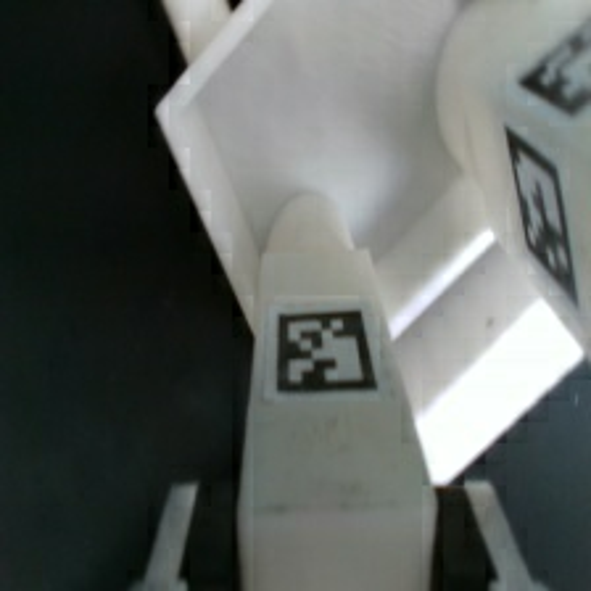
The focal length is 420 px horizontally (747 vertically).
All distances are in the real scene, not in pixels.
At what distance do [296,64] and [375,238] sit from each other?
0.149 ft

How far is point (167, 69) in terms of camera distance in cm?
13.6

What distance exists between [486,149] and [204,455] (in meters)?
0.122

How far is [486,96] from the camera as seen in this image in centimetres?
10.5

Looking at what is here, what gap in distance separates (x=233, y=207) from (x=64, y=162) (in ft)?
0.188

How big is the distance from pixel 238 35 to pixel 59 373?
0.105 meters

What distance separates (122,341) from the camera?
157mm

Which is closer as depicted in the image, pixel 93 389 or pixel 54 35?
pixel 54 35

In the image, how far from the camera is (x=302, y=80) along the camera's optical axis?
138 millimetres

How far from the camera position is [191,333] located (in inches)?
6.21

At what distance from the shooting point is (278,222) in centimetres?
14.6

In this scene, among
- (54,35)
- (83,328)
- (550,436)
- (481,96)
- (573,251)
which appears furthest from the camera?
(550,436)

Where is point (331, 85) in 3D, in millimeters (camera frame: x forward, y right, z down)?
(139, 10, -39)

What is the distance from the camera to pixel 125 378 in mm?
160

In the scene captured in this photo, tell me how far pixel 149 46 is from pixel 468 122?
0.099 m

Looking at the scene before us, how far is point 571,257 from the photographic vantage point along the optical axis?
0.277 feet

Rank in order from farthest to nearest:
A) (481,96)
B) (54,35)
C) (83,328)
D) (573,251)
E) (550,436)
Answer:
(550,436)
(83,328)
(54,35)
(481,96)
(573,251)

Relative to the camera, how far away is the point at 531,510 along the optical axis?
0.620 feet

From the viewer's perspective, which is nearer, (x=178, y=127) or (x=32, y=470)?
(x=178, y=127)

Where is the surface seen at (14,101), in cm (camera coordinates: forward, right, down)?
(13.5, -9.2, -3.5)

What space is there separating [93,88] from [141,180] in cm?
2.1

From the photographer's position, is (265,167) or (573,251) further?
(265,167)

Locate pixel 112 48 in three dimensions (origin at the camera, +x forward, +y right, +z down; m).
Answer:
(0.133, -0.060, -0.043)
